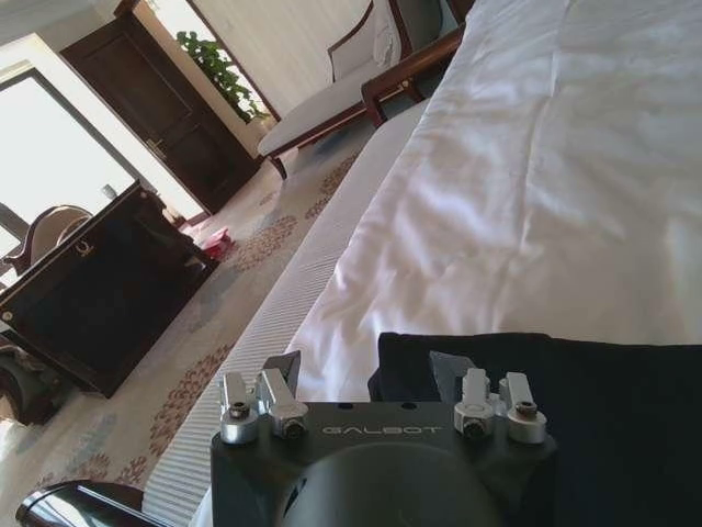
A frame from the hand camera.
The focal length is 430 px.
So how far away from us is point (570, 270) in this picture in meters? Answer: 0.32
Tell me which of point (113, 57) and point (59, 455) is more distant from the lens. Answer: point (113, 57)
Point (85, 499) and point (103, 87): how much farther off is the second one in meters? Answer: 3.42
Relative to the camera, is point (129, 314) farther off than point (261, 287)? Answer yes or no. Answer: Yes.
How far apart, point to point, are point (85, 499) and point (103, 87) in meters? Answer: 4.45
